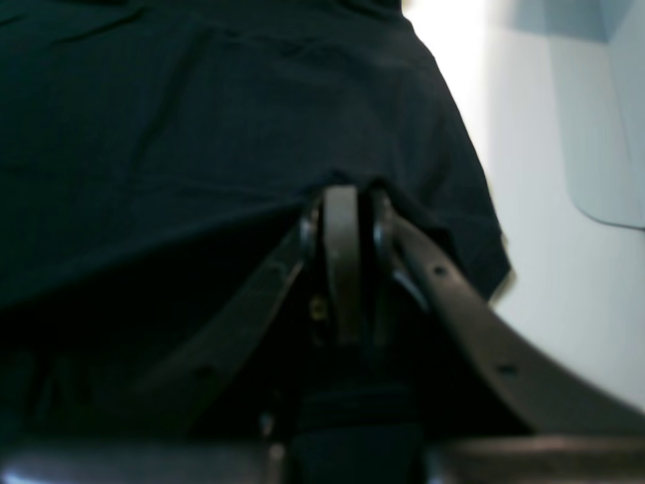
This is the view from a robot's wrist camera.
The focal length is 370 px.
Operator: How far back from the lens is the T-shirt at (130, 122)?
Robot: Roughly 27 centimeters from the viewpoint.
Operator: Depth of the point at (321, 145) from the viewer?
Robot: The depth is 27 centimeters.
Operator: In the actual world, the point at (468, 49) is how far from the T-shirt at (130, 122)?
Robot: Close to 29 centimeters.
